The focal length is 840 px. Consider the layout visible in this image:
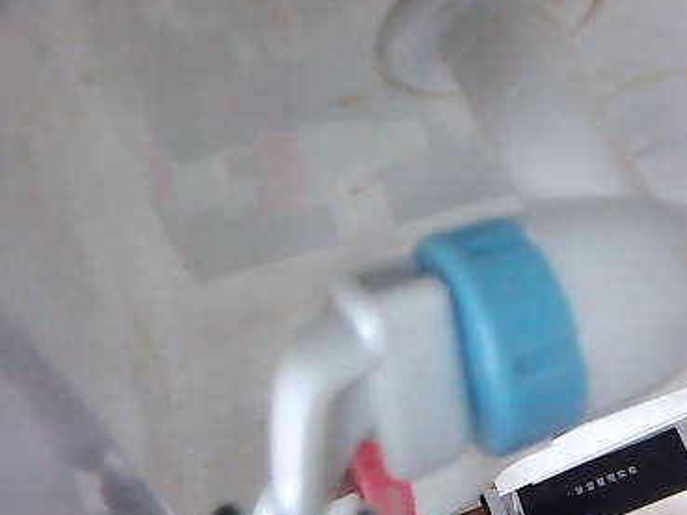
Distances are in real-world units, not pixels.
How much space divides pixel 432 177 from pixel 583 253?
66 mm

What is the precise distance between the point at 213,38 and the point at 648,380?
0.200ft

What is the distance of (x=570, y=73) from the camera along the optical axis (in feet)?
0.34

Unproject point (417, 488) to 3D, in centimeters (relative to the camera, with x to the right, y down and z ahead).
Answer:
(1.6, 4.8, 18.1)

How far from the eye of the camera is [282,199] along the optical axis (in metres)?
0.14

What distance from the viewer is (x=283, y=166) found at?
128 mm

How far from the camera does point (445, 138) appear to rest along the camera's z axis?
0.14 meters

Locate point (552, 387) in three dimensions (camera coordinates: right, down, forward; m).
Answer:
(0.021, 0.013, 0.085)

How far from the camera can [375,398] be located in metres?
0.09

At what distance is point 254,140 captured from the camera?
0.12 metres

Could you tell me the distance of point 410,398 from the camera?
85mm

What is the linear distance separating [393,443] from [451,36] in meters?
0.05

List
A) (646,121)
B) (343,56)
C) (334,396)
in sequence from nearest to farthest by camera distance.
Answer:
(334,396)
(343,56)
(646,121)

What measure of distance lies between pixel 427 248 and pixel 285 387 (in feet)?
0.07

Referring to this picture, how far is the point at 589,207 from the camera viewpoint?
0.301ft

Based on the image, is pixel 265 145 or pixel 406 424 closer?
pixel 406 424

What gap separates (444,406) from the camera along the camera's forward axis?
0.09 meters

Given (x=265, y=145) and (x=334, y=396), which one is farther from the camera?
(x=265, y=145)

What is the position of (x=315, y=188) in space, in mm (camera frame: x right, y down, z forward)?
(-5, -11, 138)

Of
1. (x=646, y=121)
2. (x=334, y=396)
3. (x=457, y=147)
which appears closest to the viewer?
(x=334, y=396)

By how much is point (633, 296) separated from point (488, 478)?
0.12m

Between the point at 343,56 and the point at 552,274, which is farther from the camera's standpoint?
the point at 343,56

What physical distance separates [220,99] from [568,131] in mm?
43
